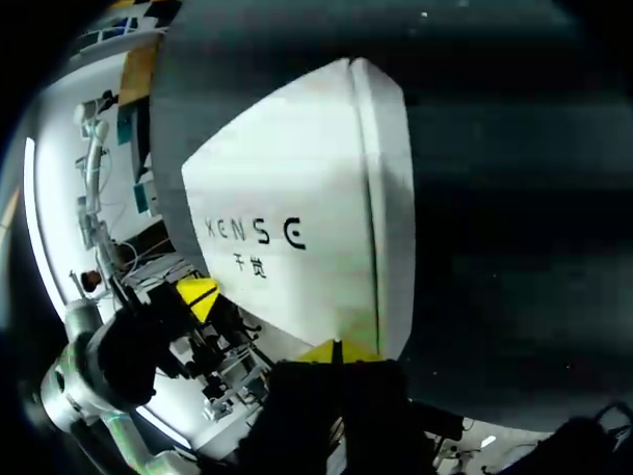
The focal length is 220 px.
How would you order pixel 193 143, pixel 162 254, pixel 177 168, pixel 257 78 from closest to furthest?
pixel 257 78, pixel 193 143, pixel 177 168, pixel 162 254

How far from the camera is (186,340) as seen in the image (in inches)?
112.08

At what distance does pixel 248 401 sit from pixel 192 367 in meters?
1.667

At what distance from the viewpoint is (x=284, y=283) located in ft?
0.396

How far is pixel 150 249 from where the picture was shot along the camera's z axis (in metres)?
1.446

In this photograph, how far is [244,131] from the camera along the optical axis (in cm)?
10.3

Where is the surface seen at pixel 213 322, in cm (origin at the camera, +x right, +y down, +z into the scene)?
(-126.4, 99.2, 227.7)

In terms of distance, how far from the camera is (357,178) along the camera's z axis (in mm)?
73

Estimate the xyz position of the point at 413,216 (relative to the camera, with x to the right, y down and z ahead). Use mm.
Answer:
(44, -10, 92)

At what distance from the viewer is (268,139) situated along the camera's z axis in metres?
0.093

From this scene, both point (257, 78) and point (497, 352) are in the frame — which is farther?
point (257, 78)

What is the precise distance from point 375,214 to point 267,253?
0.070 m

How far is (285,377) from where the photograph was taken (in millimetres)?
68

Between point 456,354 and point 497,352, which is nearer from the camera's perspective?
point 497,352

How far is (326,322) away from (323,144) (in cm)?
8.6

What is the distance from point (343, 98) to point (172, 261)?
1945mm

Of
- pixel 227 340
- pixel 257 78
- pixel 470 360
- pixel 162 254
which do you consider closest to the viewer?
pixel 470 360

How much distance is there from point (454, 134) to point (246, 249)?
132mm

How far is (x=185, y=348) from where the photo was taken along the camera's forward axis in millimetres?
2805

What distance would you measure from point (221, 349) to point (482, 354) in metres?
2.741

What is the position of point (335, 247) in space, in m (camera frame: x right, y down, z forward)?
(0.008, 0.004, 0.088)

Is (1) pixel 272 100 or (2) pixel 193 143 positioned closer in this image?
(1) pixel 272 100

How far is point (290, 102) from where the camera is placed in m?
0.079
